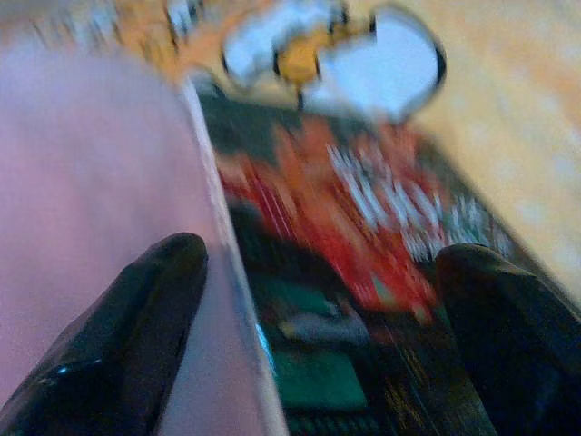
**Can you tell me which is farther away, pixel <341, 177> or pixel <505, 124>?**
pixel <505, 124>

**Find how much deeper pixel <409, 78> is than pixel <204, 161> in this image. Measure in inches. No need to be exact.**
5 inches

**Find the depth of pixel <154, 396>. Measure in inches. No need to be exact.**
3 inches

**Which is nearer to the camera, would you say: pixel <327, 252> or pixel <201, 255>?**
pixel <201, 255>

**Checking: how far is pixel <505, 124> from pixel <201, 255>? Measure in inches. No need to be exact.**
8 inches

